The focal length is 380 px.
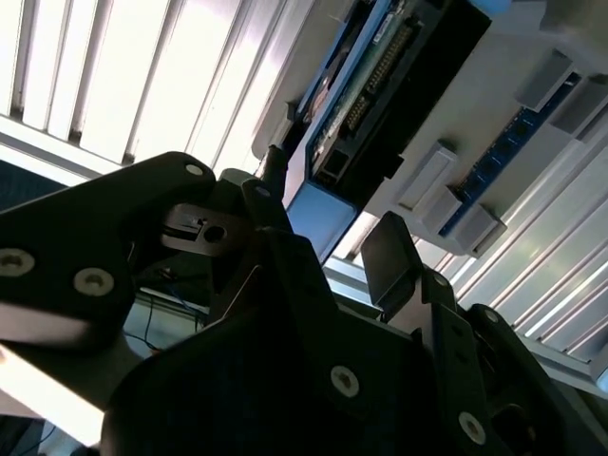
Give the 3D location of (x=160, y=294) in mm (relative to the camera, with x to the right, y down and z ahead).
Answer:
(-426, 206, 1121)

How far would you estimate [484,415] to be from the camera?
74 millimetres

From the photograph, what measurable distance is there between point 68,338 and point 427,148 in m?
0.260

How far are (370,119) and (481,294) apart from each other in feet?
0.991

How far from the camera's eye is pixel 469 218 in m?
0.304

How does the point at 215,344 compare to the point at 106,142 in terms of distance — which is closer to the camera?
the point at 215,344

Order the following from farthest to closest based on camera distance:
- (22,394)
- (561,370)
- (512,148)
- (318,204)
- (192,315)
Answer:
(192,315)
(561,370)
(512,148)
(318,204)
(22,394)

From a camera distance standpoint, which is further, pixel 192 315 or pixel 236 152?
pixel 192 315

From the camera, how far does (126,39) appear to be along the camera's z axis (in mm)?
243

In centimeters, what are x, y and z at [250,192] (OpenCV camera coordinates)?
(-1.6, -1.0, 11.2)

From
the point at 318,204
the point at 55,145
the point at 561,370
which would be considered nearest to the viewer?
the point at 318,204

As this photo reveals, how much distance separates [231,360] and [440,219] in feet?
0.813

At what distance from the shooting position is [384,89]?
0.115 meters

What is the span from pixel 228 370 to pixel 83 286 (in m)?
0.029

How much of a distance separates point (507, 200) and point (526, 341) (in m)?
0.187

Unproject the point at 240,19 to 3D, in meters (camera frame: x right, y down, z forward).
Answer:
(-0.040, -0.131, 0.239)

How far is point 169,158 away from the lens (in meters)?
0.107

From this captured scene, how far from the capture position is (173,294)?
1147mm

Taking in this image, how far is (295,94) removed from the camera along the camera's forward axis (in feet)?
0.842

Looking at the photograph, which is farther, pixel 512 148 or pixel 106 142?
pixel 106 142

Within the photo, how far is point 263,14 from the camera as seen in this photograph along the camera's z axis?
9.34 inches

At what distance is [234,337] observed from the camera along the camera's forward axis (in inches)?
2.88

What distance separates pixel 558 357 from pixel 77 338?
491 mm
